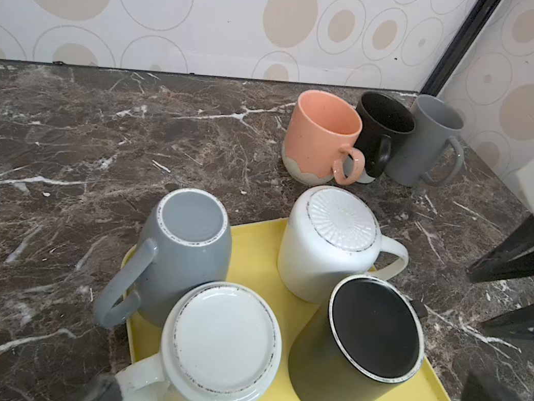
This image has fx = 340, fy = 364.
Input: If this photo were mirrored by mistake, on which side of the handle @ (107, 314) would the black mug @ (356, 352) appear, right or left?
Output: left
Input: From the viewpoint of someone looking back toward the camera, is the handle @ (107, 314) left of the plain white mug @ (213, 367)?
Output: no
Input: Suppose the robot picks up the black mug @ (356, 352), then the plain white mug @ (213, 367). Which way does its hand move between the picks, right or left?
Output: left
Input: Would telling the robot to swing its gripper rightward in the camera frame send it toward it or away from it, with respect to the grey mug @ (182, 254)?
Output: away from it
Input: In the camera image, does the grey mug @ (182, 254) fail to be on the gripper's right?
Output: yes
